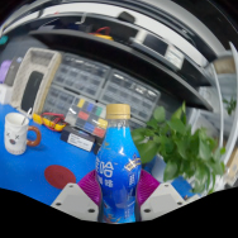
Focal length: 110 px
Along the viewing direction, how far away is the green leafy plant at (190,145)?
Options: 253 mm | 555 mm
Answer: 253 mm
what is distance of the dark red round coaster at (58,176) to the camera
Options: 84 mm | 137 mm | 222 mm | 52 mm
Answer: 222 mm
Which would the camera see as farther away: the spot at (82,80) or the spot at (137,165)?
Options: the spot at (137,165) | the spot at (82,80)
Answer: the spot at (82,80)
Looking at this photo, would you say the spot at (48,120) is nearer to the camera than the spot at (204,164)?
Options: Yes | No
Answer: No
